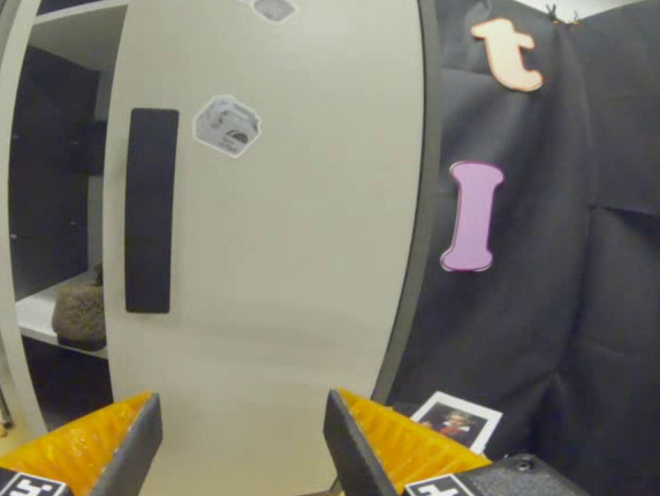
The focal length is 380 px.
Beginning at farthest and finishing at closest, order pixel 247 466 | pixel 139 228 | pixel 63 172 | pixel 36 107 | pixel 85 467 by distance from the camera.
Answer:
pixel 63 172 → pixel 36 107 → pixel 247 466 → pixel 139 228 → pixel 85 467

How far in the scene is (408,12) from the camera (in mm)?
263

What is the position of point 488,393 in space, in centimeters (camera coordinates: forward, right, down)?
(99.1, 52.3, 49.3)

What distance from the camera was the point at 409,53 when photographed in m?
0.272

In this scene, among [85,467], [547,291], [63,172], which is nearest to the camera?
[85,467]

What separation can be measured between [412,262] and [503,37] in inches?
37.06

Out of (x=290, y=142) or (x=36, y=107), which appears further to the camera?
(x=36, y=107)

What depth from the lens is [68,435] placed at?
3.33 inches

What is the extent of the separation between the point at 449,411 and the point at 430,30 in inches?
29.75

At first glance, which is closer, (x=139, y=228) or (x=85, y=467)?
(x=85, y=467)

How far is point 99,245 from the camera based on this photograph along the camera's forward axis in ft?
2.036

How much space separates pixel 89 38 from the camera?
0.374 metres

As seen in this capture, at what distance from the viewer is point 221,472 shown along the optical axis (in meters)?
0.294

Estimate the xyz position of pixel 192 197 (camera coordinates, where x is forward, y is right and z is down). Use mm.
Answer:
(235, -92, -39)

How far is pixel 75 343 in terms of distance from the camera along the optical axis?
13.48 inches

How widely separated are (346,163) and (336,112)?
0.044m

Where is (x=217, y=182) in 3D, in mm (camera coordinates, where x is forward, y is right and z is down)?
(239, -75, -51)

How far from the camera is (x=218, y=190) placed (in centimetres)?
24.0

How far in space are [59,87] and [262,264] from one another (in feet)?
1.782

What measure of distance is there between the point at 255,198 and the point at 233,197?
0.016m

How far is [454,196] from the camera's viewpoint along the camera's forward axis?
874mm

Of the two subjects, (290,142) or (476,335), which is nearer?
(290,142)

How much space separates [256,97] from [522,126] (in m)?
0.873
